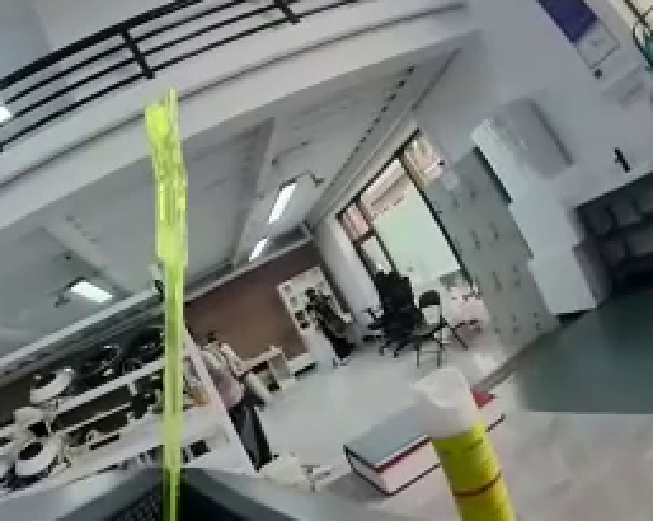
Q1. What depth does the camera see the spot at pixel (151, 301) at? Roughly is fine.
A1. around 227 cm

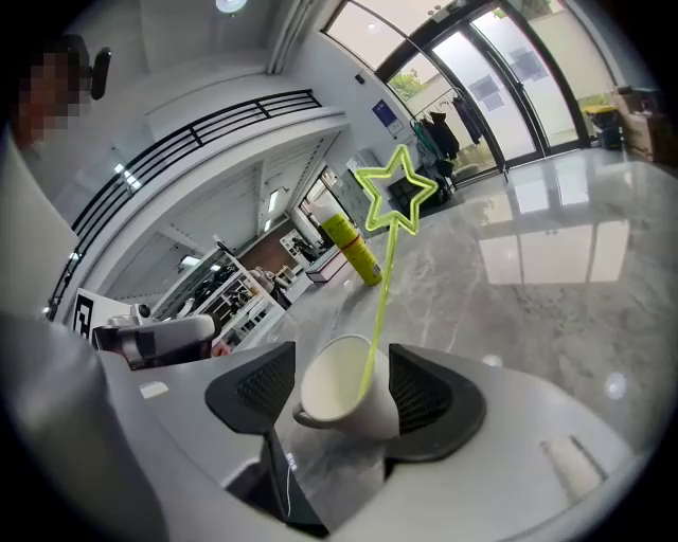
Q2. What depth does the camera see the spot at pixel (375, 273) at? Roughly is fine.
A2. around 37 cm

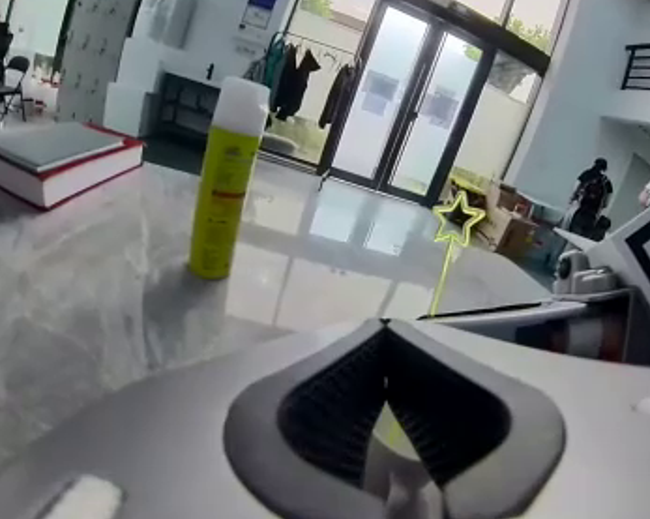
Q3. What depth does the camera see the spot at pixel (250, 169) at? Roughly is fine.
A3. around 30 cm

